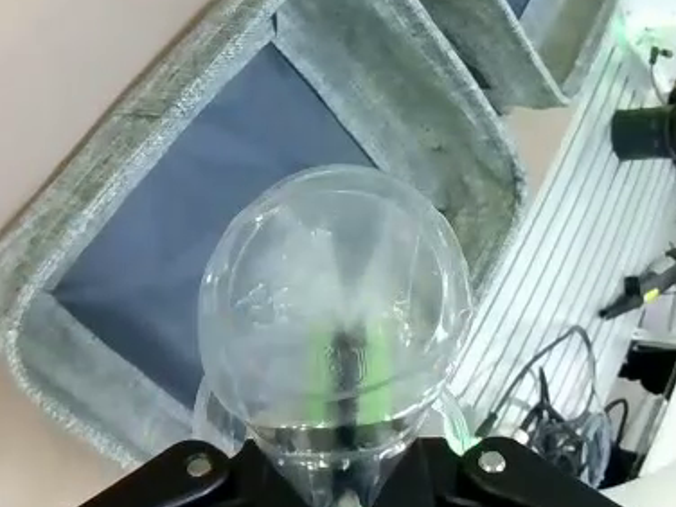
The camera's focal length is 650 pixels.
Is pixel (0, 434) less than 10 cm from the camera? nope
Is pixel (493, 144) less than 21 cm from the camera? nope
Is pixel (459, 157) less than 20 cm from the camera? nope
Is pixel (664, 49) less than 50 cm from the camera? nope
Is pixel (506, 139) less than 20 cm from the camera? nope
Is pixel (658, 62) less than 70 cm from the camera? nope
